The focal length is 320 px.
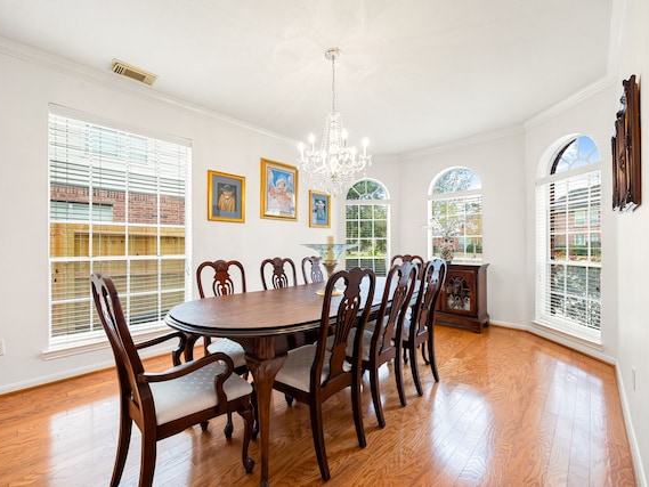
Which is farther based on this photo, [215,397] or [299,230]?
[299,230]

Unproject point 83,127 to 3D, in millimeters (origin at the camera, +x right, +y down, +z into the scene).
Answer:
(-2208, -1065, 2802)

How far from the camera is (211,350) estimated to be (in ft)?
7.02

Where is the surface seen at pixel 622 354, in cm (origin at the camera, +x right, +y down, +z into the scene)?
(228, 85, 252)

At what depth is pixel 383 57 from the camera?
2617 mm

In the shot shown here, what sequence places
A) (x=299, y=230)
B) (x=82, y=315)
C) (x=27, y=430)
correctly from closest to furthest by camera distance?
1. (x=27, y=430)
2. (x=82, y=315)
3. (x=299, y=230)

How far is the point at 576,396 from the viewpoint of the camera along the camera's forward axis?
2.50 m

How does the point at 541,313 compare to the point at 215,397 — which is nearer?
the point at 215,397

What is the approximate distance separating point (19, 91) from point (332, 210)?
407 centimetres

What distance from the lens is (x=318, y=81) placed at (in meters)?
3.00

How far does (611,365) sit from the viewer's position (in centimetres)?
310

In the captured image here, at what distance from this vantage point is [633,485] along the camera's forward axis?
63.1 inches

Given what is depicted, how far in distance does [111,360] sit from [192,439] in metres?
1.61

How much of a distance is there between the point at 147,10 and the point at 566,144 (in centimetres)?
444

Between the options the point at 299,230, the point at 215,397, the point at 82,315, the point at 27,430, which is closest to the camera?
the point at 215,397

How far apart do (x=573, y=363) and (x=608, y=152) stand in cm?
207

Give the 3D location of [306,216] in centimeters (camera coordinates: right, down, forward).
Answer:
(-30, -43, 501)

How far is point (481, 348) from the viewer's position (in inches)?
142

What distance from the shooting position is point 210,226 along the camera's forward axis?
373 centimetres

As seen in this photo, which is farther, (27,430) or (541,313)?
(541,313)

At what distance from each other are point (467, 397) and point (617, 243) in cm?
205

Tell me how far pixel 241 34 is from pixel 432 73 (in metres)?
1.71

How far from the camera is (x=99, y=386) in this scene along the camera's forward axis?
2572mm
